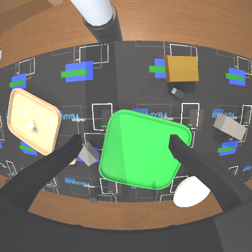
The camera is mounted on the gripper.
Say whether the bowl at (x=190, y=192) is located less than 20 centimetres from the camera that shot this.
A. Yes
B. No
B.
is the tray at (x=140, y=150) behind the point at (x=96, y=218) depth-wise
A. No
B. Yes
A.
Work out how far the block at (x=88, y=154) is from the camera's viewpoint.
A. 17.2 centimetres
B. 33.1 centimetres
B.
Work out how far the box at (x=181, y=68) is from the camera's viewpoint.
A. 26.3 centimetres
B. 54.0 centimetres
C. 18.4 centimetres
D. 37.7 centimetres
A.
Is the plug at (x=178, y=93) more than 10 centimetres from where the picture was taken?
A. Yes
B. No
A.
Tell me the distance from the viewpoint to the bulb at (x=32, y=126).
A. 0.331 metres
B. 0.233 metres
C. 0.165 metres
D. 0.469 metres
A.
